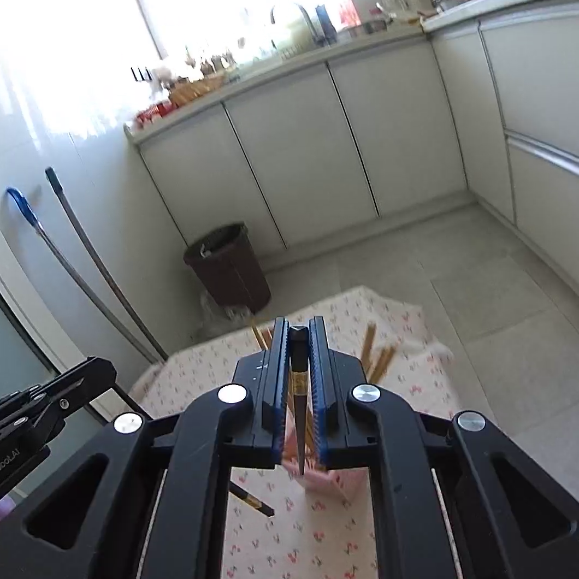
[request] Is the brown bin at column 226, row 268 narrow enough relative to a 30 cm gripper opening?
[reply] Yes
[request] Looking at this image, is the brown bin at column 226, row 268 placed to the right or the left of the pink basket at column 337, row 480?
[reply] left
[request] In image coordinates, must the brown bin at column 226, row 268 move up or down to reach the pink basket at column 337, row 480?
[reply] down
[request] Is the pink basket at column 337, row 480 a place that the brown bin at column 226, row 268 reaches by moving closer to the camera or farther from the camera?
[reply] closer
